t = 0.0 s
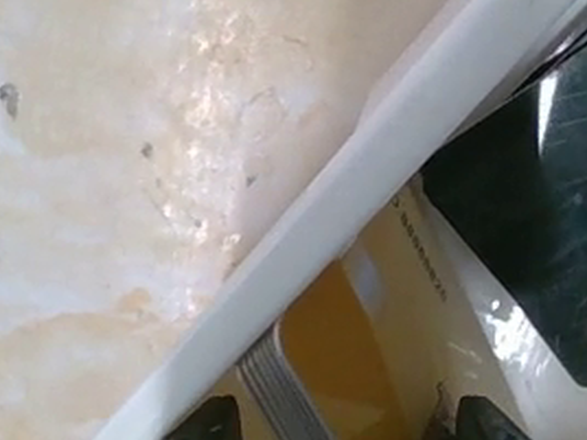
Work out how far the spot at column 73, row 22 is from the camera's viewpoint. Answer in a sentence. The camera sees the spot at column 73, row 22 at a depth of 0.168 meters.
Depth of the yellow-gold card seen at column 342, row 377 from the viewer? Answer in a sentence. The photo places the yellow-gold card seen at column 342, row 377 at a depth of 0.149 meters.
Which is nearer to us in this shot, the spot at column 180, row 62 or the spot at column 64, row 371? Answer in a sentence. Weighing the spot at column 180, row 62 against the spot at column 64, row 371 for camera distance, the nearer is the spot at column 180, row 62.
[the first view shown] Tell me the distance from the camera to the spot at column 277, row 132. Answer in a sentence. The spot at column 277, row 132 appears at a camera distance of 0.170 meters.
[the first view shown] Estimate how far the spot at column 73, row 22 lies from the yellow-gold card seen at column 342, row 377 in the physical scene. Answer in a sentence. The direct distance between the yellow-gold card seen at column 342, row 377 and the spot at column 73, row 22 works out to 0.076 meters.
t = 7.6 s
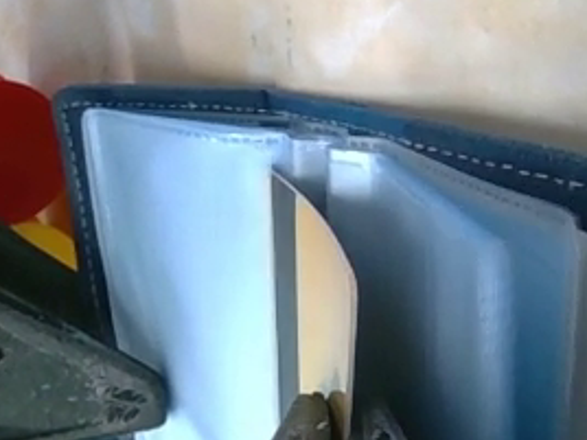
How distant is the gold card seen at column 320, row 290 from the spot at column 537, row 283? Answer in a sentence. The vector from the spot at column 537, row 283 to the gold card seen at column 320, row 290 has a length of 0.043 meters.
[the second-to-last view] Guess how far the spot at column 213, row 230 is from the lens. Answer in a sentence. The photo places the spot at column 213, row 230 at a depth of 0.180 meters.
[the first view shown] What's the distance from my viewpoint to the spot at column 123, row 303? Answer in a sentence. The camera is separated from the spot at column 123, row 303 by 0.188 meters.
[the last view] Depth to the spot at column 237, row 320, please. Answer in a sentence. Along the camera's viewing axis, the spot at column 237, row 320 is 0.180 meters out.
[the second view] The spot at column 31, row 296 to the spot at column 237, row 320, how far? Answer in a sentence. distance from the spot at column 31, row 296 to the spot at column 237, row 320 is roughly 0.054 meters
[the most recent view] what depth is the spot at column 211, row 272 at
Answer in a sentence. The spot at column 211, row 272 is at a depth of 0.182 meters.
